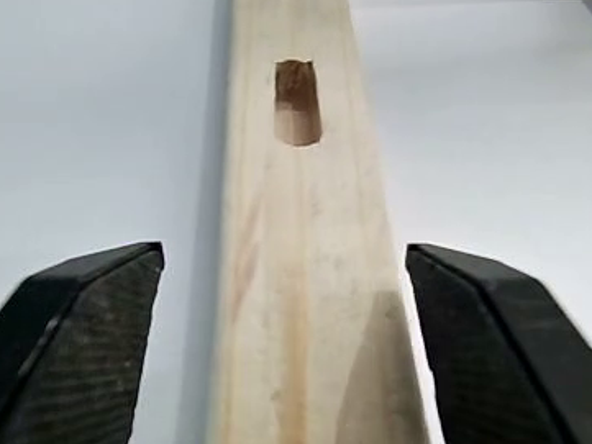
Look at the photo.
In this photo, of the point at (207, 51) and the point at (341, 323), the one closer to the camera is the point at (341, 323).
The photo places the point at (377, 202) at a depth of 11.0 centimetres.
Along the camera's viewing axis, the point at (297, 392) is 8.4 centimetres out.
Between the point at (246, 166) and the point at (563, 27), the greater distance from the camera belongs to the point at (563, 27).
